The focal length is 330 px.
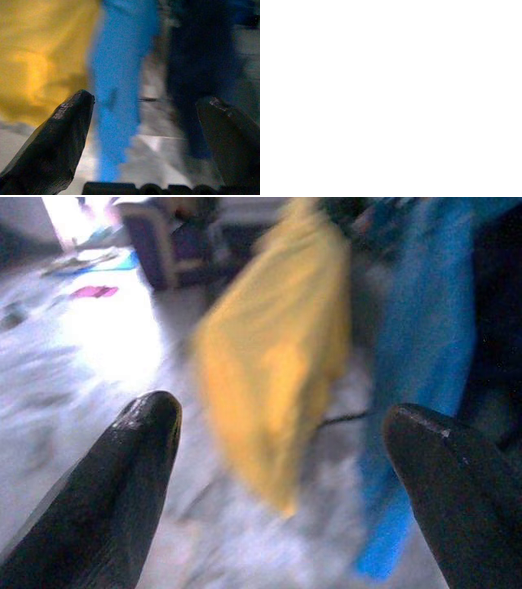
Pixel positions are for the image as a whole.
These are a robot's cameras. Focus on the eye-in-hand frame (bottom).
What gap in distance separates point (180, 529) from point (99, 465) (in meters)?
0.854

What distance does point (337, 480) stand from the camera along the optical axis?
933 millimetres

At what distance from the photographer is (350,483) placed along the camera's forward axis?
0.924 m

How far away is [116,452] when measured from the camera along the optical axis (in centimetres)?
6.7

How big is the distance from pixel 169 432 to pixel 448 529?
7.0 centimetres

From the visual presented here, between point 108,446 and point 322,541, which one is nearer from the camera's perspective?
point 108,446

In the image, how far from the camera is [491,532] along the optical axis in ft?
0.199

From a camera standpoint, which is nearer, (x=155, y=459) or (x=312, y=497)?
(x=155, y=459)

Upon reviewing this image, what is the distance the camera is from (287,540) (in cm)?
81.1

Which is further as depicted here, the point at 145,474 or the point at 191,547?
the point at 191,547

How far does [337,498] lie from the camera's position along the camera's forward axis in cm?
89.0

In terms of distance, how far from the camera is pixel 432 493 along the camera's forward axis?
78mm

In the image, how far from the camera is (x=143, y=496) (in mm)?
72

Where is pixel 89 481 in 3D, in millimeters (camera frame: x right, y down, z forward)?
(-33, 16, 60)

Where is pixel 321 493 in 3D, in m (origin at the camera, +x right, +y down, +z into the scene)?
(0.147, 0.273, 0.904)

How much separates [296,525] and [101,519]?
849 millimetres
